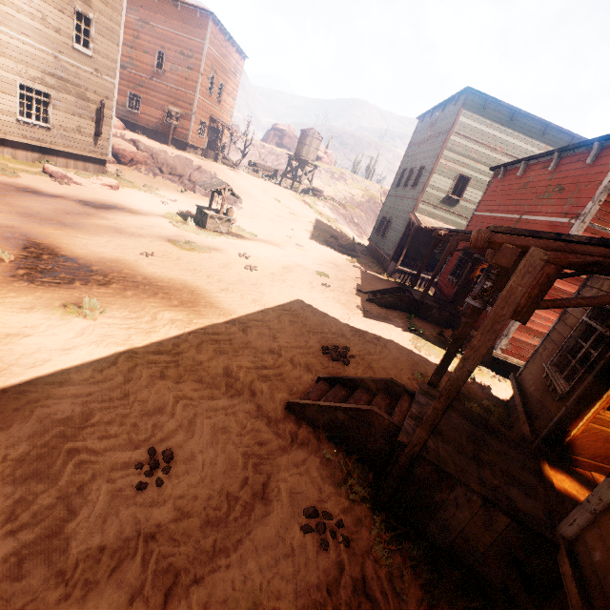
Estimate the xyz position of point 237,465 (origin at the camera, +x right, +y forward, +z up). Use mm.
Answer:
(-875, 3973, -2092)

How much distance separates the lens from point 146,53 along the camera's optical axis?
27438 mm

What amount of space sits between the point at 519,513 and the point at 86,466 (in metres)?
4.90

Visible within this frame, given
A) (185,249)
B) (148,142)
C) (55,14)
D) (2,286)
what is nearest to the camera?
(2,286)

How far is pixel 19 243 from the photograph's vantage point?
7.25m

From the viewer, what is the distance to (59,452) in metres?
3.37

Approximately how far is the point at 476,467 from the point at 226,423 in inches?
136

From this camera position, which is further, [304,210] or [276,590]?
[304,210]

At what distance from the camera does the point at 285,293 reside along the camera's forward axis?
34.1ft

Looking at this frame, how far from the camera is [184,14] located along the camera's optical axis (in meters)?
26.0

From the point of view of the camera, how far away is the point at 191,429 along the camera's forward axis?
4238 millimetres

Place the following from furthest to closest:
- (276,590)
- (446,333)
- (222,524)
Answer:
(446,333) → (222,524) → (276,590)

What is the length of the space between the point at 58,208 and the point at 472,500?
45.3ft

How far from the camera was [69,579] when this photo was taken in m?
2.51

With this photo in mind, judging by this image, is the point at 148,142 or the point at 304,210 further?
the point at 304,210

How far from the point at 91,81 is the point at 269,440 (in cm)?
2070

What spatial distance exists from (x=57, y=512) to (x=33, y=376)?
6.73 ft

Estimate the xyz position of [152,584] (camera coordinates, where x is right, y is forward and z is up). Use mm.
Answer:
(-1324, 2641, -2422)

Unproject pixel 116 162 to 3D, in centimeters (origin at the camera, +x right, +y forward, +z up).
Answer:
(-1427, 2312, 1080)

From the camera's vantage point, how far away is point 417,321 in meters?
11.7

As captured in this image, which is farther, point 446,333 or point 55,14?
point 55,14

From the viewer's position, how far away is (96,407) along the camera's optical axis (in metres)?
4.02

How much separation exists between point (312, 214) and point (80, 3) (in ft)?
66.1
